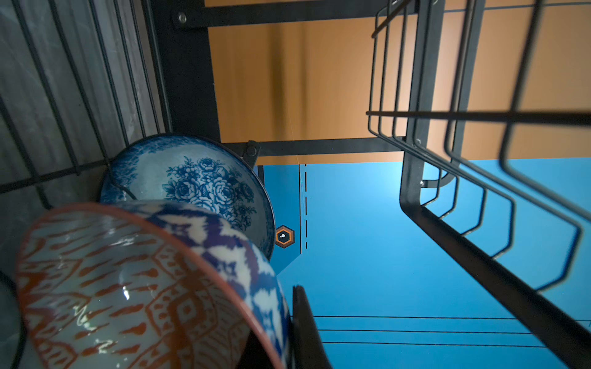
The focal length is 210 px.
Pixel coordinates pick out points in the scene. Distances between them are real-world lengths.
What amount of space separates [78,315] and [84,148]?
95 millimetres

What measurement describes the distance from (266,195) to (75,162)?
0.104 meters

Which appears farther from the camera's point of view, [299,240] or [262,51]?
[299,240]

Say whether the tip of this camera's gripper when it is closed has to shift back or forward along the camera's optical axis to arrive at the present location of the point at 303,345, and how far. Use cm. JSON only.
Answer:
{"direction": "back", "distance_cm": 3.2}

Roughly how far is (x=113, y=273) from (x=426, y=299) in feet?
1.751

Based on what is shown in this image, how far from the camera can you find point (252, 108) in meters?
0.343

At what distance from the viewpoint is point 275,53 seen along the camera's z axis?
320mm

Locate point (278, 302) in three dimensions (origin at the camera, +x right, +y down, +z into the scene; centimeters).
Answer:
(-0.3, 3.8, 6.8)

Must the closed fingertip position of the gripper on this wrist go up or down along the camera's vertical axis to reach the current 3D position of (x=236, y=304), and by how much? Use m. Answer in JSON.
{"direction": "up", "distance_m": 0.020}

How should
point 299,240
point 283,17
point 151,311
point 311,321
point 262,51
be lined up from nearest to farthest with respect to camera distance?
1. point 311,321
2. point 151,311
3. point 283,17
4. point 262,51
5. point 299,240

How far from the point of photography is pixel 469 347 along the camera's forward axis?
456mm

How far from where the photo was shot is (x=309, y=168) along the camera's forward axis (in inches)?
14.50

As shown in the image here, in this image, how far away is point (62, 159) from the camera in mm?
122

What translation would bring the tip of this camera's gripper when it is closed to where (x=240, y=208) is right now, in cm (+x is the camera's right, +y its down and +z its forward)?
(-4.1, -2.6, 8.9)

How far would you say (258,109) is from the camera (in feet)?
1.125

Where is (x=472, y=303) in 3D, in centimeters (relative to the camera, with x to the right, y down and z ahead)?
(37.9, 24.3, 42.6)

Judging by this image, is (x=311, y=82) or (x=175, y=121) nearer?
(x=175, y=121)

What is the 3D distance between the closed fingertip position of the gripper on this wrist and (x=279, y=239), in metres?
0.322

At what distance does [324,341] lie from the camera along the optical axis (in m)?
0.475

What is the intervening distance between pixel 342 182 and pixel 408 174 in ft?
0.624

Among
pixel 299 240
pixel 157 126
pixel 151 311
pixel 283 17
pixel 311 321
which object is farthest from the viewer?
pixel 299 240

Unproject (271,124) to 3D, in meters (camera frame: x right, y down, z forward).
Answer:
(-0.029, -0.086, 0.348)

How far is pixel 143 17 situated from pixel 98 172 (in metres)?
0.123

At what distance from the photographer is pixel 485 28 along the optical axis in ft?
0.979

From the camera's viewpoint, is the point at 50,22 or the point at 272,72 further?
the point at 272,72

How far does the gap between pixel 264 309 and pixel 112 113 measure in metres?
0.176

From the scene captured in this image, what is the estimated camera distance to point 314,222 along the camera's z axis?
0.396m
